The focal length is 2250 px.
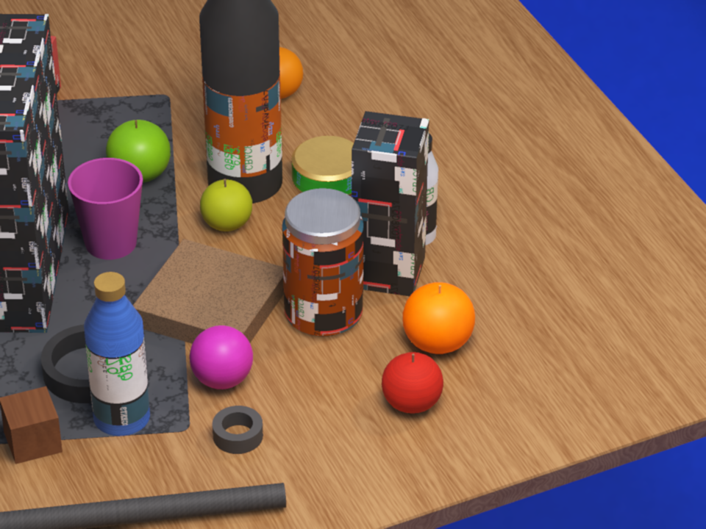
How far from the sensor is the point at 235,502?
2.219 metres

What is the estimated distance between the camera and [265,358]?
7.901 feet

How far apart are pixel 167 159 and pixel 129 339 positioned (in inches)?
16.79

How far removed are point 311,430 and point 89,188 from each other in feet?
1.371

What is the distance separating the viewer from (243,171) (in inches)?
101.44

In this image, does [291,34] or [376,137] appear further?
[291,34]

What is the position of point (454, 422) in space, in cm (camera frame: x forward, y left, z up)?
(233.4, -10.5, -16.4)

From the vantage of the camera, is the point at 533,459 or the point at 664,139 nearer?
the point at 533,459

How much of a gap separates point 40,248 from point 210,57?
0.963ft

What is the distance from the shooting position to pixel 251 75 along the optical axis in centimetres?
249.2

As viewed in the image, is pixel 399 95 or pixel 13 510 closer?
pixel 13 510

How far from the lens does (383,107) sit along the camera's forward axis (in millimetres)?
2751

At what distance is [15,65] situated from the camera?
234.4 cm

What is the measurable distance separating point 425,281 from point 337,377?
0.183m

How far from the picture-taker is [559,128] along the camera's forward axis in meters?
2.720

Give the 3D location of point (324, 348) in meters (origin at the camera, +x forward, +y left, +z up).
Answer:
(2.420, 0.030, -0.091)

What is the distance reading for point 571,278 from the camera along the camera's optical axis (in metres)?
2.509
